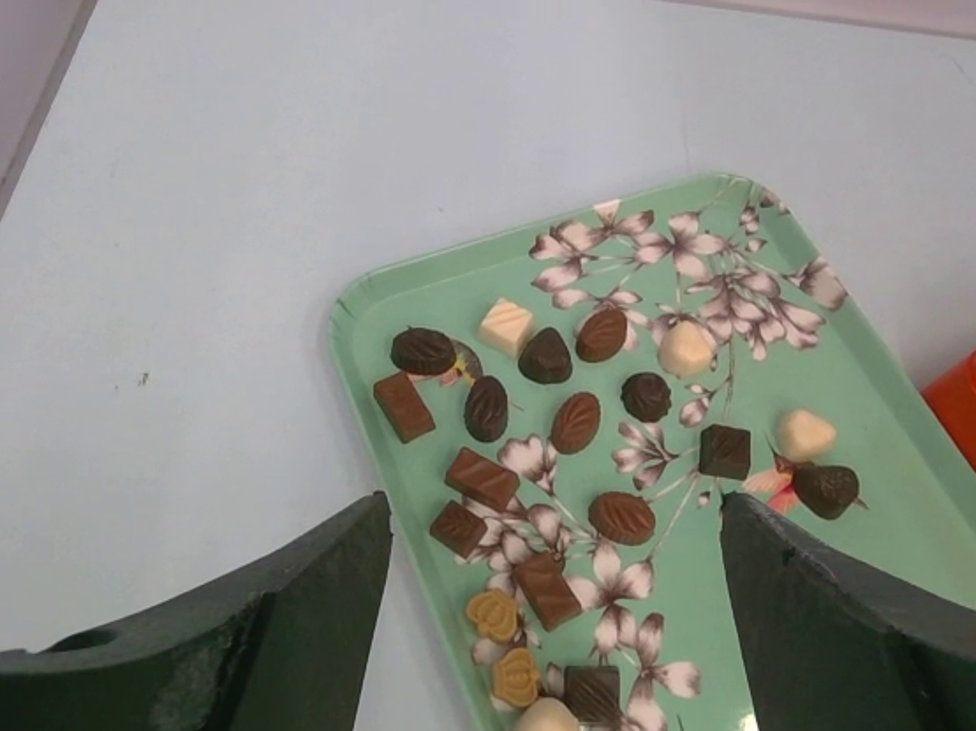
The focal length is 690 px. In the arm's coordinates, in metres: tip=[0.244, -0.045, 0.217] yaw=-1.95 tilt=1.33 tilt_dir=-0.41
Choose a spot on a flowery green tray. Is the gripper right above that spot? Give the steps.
Flowery green tray: at (911, 511)
Going straight down, the gripper lands at: (513, 643)
Error right in the image ≈ 0.226 m
Error up in the image ≈ 0.076 m
Image right, in the arm's axes = (cos(yaw), sin(yaw)) = (cos(-1.95), sin(-1.95)) = (-0.370, -0.929)
Image up, in the arm's axes = (-sin(yaw), cos(yaw)) = (0.929, -0.370)
Move = error right × image right + error up × image up = 0.226 × (-0.370, -0.929) + 0.076 × (0.929, -0.370) = (-0.013, -0.238) m
New position = tip + move = (0.244, -0.045) + (-0.013, -0.238) = (0.231, -0.283) m
Length of the move = √((-0.013)² + (-0.238)²) = 0.238 m
Lined up (within 0.02 m)? 0.238 ≥ 0.02, so no
